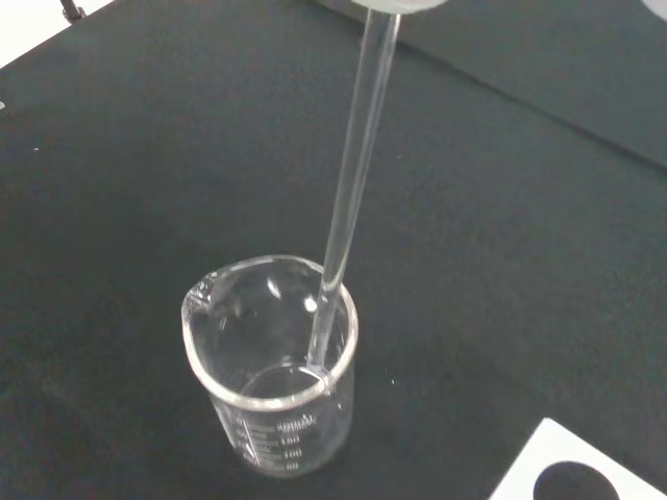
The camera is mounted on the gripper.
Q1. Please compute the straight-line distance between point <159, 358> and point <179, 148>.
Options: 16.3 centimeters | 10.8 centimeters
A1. 16.3 centimeters

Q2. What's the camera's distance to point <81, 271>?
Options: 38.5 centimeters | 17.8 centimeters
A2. 38.5 centimeters

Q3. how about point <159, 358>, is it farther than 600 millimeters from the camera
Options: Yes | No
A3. No

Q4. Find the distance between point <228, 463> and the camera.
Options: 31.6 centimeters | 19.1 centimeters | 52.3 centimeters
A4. 31.6 centimeters

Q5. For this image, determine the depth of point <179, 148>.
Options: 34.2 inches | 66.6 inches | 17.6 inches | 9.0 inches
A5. 17.6 inches

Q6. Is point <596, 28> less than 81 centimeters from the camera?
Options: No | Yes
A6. Yes

